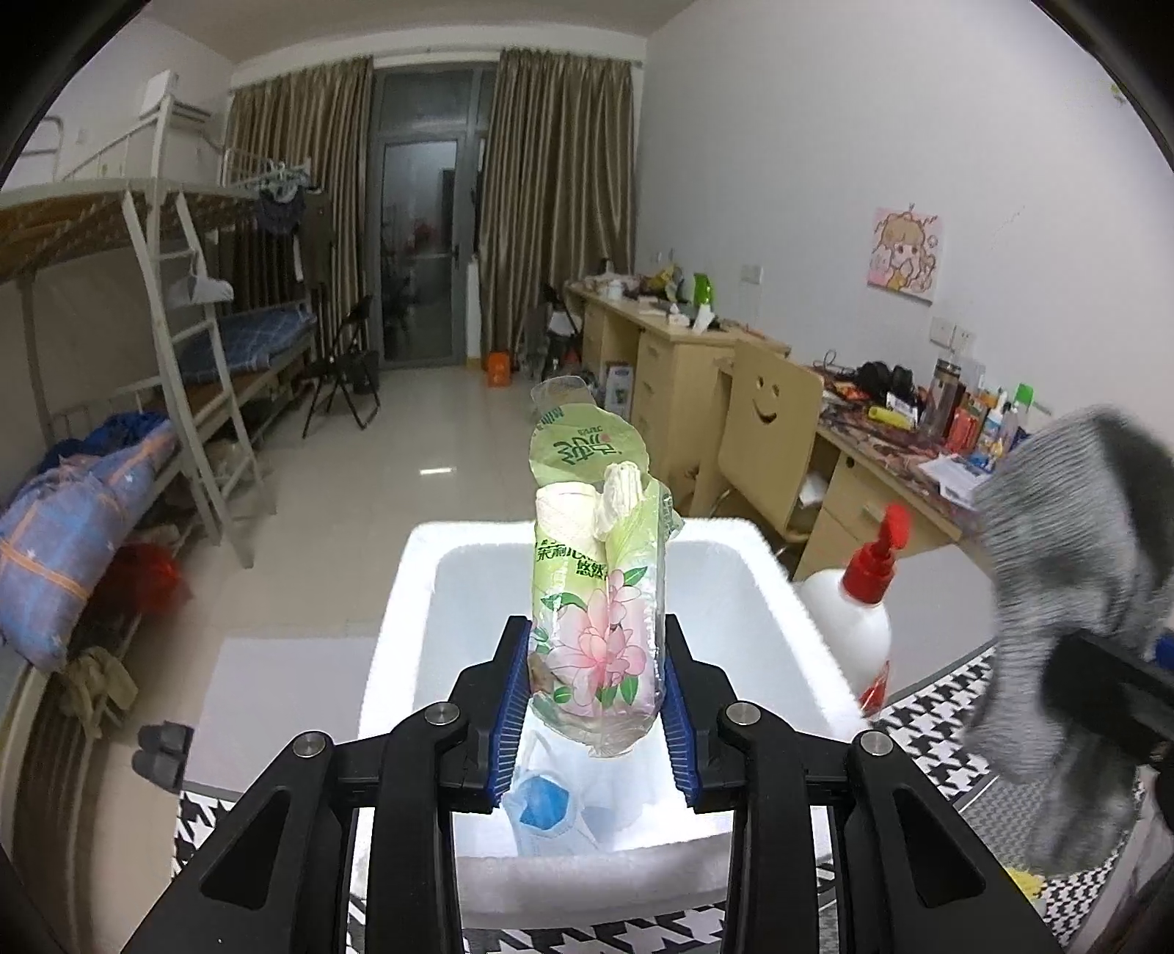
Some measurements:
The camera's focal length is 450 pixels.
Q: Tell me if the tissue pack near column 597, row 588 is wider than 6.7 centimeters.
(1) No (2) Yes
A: (1)
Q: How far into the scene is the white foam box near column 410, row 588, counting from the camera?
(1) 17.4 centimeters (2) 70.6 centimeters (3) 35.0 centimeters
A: (1)
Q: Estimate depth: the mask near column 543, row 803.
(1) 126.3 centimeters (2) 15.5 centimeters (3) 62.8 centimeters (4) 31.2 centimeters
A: (2)
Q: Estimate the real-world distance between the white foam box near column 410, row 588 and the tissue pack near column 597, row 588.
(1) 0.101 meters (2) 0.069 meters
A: (1)
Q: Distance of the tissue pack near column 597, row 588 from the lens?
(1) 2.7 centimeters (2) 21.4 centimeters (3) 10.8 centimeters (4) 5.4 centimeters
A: (3)
